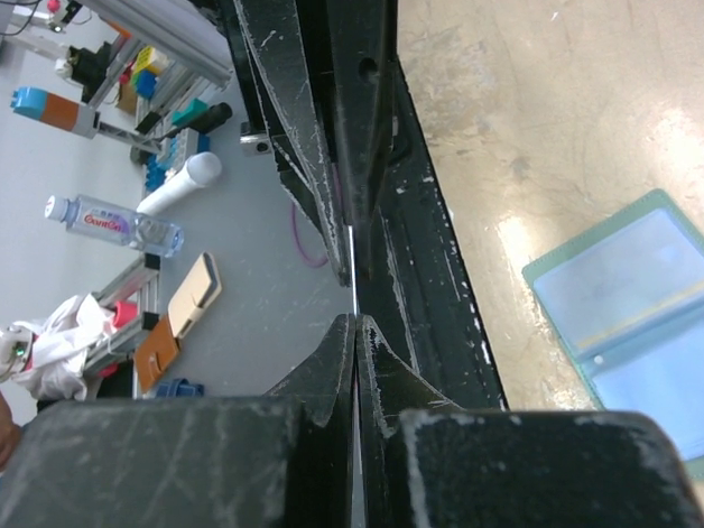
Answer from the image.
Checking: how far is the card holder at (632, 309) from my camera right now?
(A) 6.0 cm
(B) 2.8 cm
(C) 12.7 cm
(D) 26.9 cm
D
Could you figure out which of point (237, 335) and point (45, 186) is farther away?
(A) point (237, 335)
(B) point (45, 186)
B
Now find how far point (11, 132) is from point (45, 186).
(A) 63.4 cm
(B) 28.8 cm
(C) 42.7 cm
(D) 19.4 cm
B
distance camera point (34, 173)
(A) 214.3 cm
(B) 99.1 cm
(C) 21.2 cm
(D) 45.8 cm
A
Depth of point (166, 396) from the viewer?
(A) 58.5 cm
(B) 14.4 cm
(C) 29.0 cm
A
